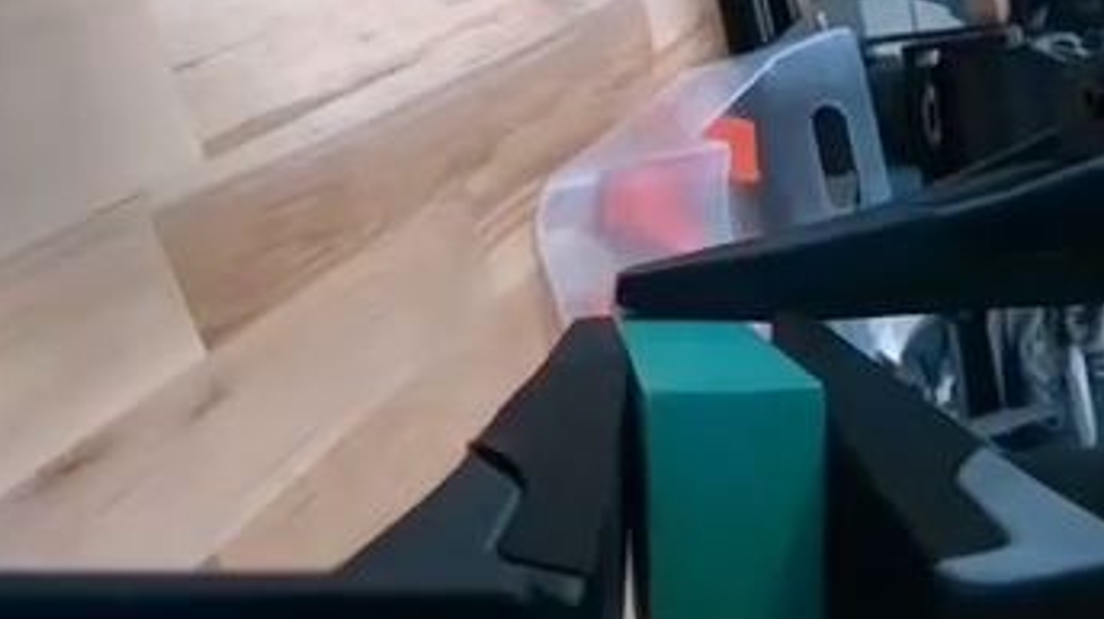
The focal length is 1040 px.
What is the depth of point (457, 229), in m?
0.350
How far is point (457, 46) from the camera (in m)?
0.360
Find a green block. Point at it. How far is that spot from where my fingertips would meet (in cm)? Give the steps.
Where the fingertips would meet: pixel (703, 374), depth ~ 11.0 cm
Green block: pixel (733, 405), depth ~ 7.8 cm
Forward = object depth - fingertip depth = 7.8 - 11.0 = -3.2 cm
Right of the fingertips ~ -0.1 cm
Down from the fingertips ~ -0.3 cm
Straight-line distance = sqrt(forward**2 + right**2 + down**2) = sqrt((-3.2)**2 + (-0.1)**2 + (-0.3)**2) = 3.2 cm
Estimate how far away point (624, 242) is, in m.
0.378
